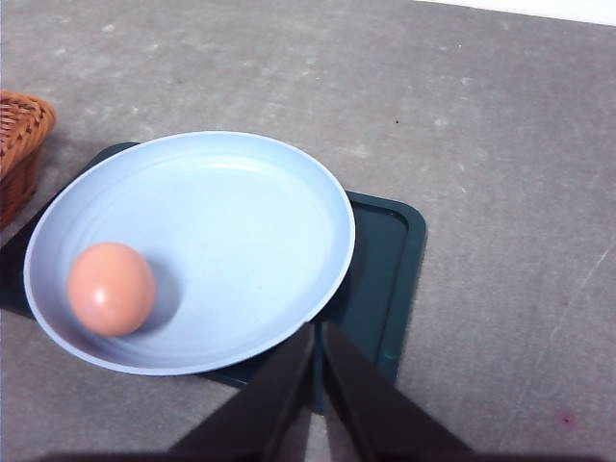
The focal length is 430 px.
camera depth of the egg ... 23.1 centimeters.
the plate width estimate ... 19.3 centimeters.
